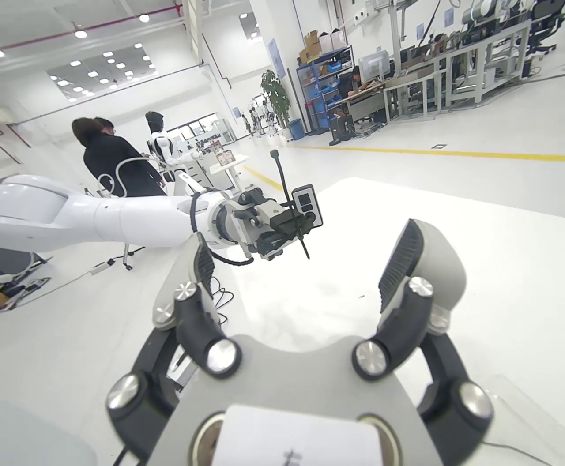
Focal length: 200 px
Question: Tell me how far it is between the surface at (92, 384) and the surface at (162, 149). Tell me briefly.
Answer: Just about 2.30m.

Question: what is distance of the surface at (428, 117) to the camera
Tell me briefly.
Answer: 3.28m or so.

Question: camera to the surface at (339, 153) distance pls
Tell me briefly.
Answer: I'd estimate 3.41m.

